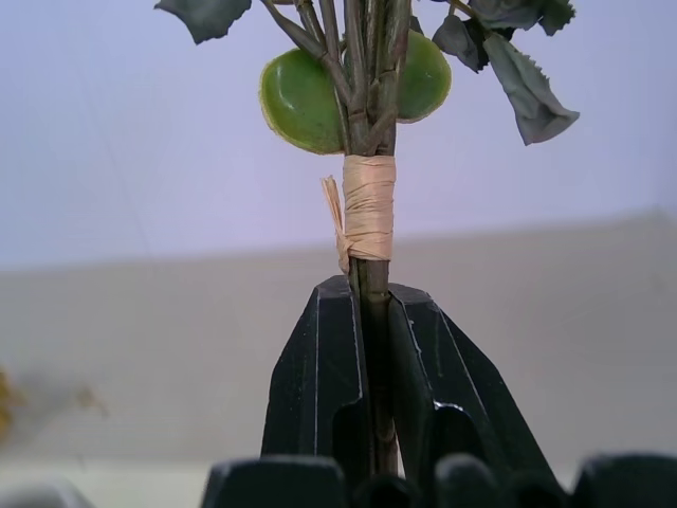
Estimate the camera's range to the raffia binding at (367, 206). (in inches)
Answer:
The depth of the raffia binding at (367, 206) is 3.5in.
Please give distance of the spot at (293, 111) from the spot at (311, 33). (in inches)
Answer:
The distance of the spot at (293, 111) from the spot at (311, 33) is about 0.7in.
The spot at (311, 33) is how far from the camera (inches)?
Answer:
The spot at (311, 33) has a depth from the camera of 3.7in.
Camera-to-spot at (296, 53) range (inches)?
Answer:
Measured from the camera, the spot at (296, 53) is 3.7in away.
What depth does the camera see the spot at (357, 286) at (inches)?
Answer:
The spot at (357, 286) is at a depth of 3.5in.
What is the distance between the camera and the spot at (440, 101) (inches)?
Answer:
The distance between the lens and the spot at (440, 101) is 3.8in.
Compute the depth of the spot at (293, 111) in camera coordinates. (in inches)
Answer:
The spot at (293, 111) has a depth from the camera of 3.6in.
